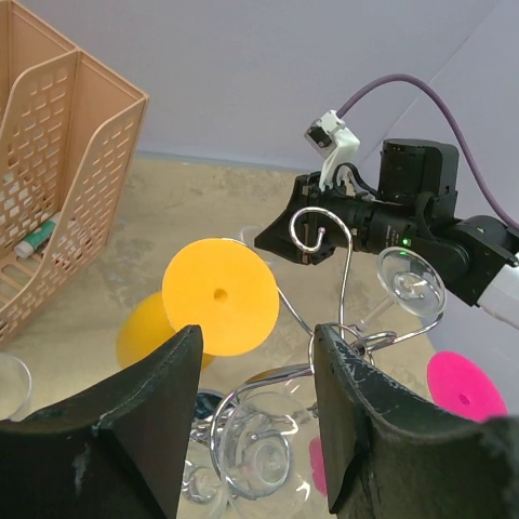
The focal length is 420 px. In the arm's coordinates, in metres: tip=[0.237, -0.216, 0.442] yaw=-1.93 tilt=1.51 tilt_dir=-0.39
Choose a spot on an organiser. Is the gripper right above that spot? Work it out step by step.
Organiser: pixel (29, 114)
Where the gripper would land: (94, 510)
Error right in the image ≈ -0.167 m
Error up in the image ≈ 0.296 m
Image right, in the arm's axes = (cos(yaw), sin(yaw)) = (cos(-1.93), sin(-1.93)) = (-0.352, -0.936)
Image up, in the arm's axes = (-sin(yaw), cos(yaw)) = (0.936, -0.352)
Move = error right × image right + error up × image up = -0.167 × (-0.352, -0.936) + 0.296 × (0.936, -0.352) = (0.336, 0.052) m
New position = tip + move = (0.237, -0.216) + (0.336, 0.052) = (0.573, -0.164) m
Length of the move = √(0.336² + 0.052²) = 0.340 m
Lined up (within 0.02 m)? 0.340 ≥ 0.02, so no
